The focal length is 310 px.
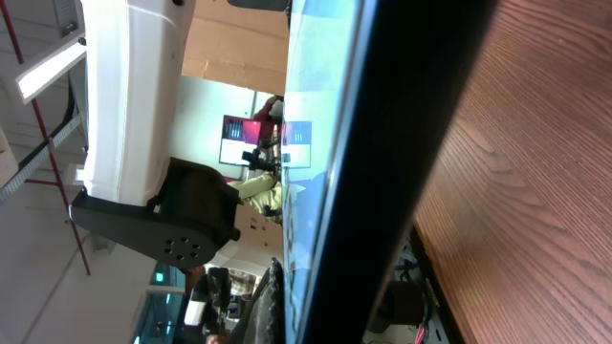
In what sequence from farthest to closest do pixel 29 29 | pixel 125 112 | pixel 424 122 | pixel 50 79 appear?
pixel 29 29 → pixel 50 79 → pixel 125 112 → pixel 424 122

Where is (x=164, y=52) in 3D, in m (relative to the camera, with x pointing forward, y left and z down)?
(0.203, 0.091, -0.078)

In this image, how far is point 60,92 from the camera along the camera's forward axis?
381.0 centimetres

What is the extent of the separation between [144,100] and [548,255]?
1.335 ft

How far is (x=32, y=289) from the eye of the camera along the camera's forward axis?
12.600 feet

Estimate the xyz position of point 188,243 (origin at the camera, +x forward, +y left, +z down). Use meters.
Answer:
(0.288, 0.107, 0.068)

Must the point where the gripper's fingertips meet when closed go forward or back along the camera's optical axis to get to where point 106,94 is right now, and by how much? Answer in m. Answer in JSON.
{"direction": "forward", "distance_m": 0.117}

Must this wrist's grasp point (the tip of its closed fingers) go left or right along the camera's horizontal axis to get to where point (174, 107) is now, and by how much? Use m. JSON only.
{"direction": "left", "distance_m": 0.103}

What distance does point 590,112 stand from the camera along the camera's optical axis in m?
0.304

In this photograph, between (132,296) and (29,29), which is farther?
(132,296)

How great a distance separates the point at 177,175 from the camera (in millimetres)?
314

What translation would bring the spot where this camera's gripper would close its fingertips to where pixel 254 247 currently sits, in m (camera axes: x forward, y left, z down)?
(0.243, 0.052, 0.048)

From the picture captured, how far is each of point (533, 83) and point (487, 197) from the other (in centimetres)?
15.0

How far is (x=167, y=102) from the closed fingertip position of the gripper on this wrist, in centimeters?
19.2

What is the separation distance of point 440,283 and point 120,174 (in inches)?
17.94

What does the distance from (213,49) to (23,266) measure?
4557 millimetres

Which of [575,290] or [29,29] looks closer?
[575,290]

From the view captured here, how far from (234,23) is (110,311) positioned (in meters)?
4.899

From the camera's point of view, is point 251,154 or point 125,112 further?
point 251,154

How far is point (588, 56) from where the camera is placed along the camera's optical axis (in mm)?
316

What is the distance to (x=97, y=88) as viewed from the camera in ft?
0.690

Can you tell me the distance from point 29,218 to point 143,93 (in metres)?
4.918

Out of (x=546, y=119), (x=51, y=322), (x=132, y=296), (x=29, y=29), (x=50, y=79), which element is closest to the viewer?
(x=546, y=119)

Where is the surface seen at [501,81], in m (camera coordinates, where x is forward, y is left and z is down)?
(0.419, -0.270, -0.121)

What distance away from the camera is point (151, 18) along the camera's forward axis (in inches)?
7.36

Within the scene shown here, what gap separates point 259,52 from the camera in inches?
31.54

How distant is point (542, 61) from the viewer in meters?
0.364
